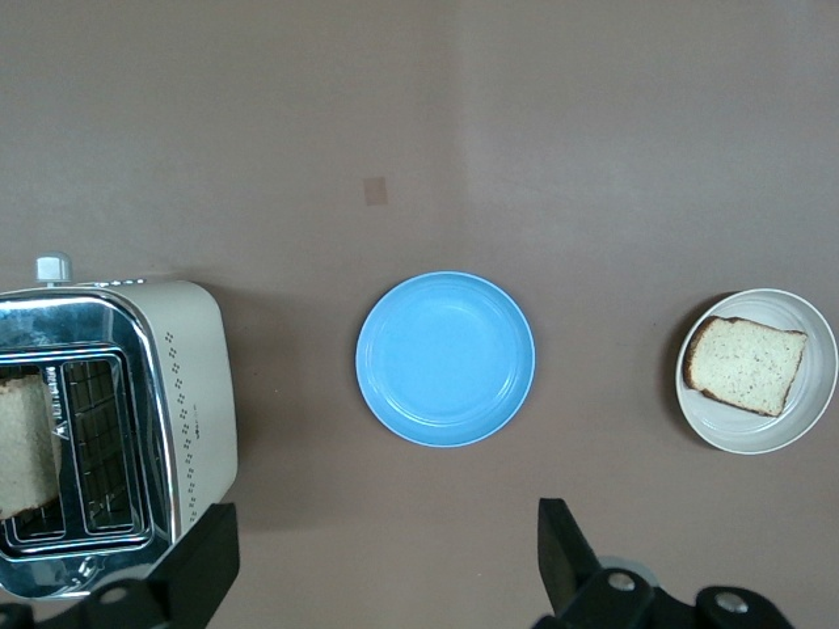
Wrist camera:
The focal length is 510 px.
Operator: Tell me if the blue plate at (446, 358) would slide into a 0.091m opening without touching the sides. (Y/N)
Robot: N
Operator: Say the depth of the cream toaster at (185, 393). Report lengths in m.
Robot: 0.433
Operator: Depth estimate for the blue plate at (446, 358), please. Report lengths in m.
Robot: 0.580
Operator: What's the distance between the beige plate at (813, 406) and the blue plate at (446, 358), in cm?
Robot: 44.2
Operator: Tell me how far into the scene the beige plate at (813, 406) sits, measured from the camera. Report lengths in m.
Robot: 0.598
